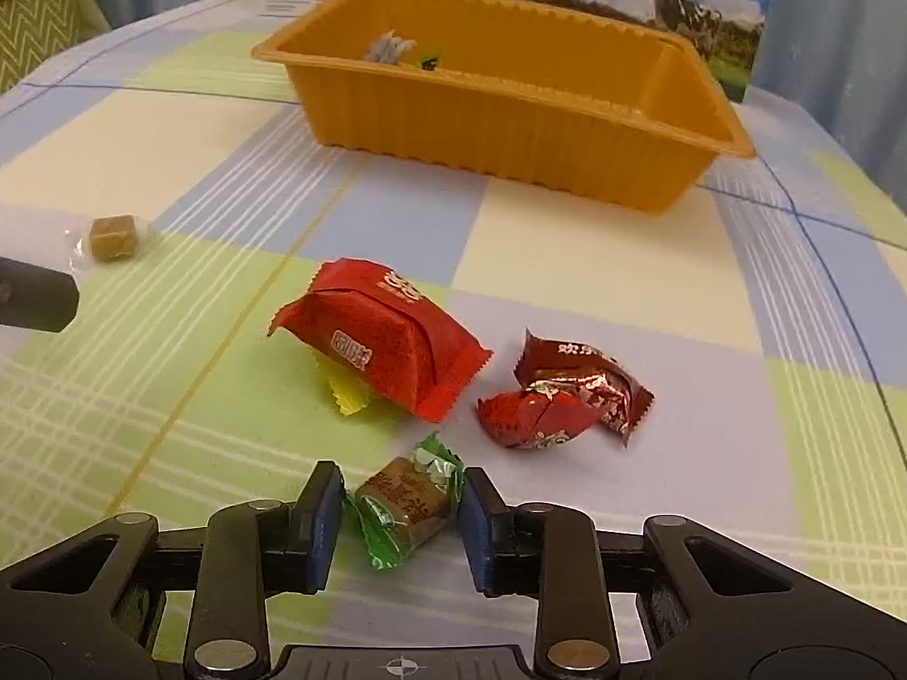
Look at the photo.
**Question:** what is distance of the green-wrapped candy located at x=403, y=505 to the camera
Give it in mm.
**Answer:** I'd say 142 millimeters.

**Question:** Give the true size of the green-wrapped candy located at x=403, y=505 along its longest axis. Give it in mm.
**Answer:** It comes to about 32 millimeters.

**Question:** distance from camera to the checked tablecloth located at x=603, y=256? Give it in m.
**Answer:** 0.288 meters from the camera.

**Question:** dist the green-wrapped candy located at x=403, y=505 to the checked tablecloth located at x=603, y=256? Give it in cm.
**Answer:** Best guess: 19.4 centimeters.

